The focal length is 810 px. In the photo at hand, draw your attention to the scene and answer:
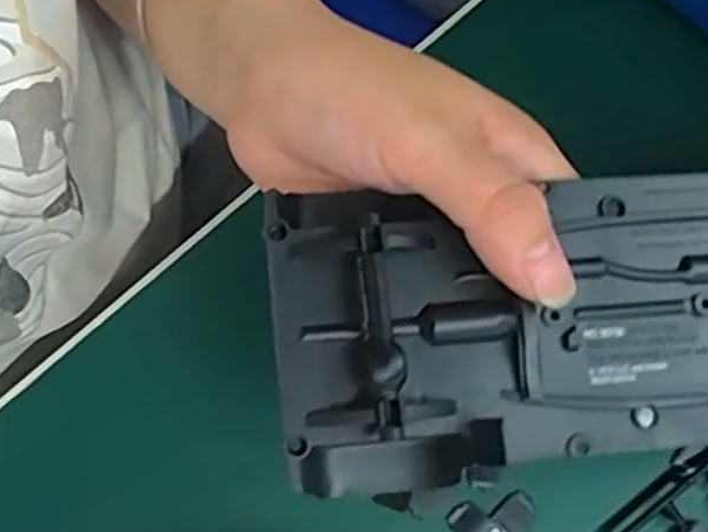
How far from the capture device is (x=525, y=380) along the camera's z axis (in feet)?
0.644

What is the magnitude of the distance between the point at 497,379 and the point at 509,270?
27 millimetres

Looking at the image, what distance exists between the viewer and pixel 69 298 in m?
0.281

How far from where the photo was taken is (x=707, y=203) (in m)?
0.218

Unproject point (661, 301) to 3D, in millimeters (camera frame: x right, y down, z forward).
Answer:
(75, 10, 210)

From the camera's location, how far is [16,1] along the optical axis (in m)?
0.196

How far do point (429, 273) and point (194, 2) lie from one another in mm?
115

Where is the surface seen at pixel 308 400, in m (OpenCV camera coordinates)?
(-0.011, 0.032, 0.187)

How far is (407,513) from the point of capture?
268 mm

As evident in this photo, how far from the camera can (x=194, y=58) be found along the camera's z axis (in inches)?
9.75

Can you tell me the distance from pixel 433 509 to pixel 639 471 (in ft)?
0.231

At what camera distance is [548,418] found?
19.6 cm

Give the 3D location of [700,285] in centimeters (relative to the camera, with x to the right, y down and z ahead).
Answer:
(8.5, 0.6, 21.2)

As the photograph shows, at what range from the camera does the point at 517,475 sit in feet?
0.896

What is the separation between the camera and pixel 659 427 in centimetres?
20.2
